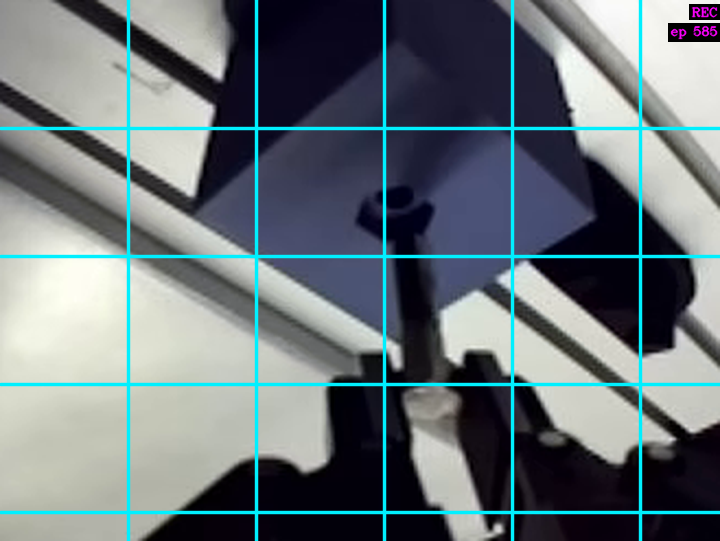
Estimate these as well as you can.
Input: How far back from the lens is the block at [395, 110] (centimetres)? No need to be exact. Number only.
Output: 19
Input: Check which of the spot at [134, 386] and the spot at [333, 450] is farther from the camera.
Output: spot at [134, 386]
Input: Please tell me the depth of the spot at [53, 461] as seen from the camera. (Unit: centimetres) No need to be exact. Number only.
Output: 45
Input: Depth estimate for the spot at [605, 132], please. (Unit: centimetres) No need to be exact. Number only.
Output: 28
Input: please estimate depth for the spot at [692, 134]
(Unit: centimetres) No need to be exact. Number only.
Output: 28
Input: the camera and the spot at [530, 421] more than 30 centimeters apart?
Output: no
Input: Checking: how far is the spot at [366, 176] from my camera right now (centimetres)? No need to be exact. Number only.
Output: 20
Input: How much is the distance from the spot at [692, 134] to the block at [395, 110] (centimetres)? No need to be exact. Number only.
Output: 14
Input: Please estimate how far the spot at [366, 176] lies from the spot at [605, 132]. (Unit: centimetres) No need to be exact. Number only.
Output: 12
